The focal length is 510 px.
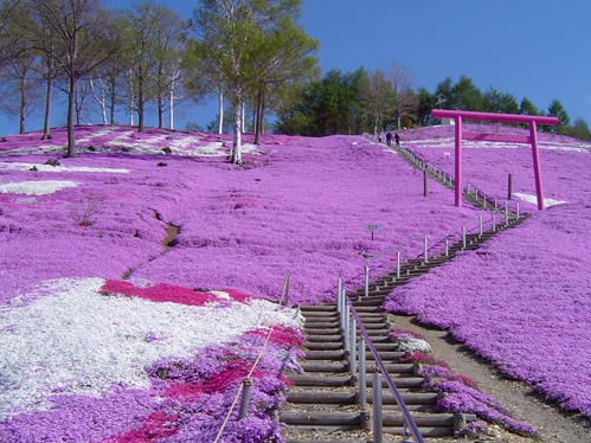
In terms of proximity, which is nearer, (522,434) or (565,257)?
(522,434)

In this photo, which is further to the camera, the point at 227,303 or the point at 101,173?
the point at 101,173

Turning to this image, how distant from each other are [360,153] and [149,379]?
4609 centimetres

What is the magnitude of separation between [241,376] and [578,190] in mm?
35422

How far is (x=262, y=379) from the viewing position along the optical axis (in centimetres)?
922

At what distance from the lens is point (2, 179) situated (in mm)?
30092

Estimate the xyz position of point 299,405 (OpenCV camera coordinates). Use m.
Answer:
(0.06, 3.21, 8.98)

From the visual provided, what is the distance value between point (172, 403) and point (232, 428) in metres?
1.43

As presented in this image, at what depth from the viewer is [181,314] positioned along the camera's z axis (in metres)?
12.9

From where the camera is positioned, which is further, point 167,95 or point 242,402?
point 167,95

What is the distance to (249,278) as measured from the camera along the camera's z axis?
17.5 m

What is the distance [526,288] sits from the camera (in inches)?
632

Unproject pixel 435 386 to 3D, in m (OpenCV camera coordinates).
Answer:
(2.64, 3.12, 9.65)

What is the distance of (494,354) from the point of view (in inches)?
467

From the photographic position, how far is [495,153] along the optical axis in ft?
173

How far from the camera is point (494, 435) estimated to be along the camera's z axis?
7996mm

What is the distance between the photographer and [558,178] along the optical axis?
41.3 meters

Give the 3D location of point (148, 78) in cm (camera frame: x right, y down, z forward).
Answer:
(-1614, -1569, 5683)

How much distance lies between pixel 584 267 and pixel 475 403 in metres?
11.5

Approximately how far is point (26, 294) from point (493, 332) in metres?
12.1

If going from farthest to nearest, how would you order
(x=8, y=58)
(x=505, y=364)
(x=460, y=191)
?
(x=8, y=58) > (x=460, y=191) > (x=505, y=364)

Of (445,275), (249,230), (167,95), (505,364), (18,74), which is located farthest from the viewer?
(167,95)

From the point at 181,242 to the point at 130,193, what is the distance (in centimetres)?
817
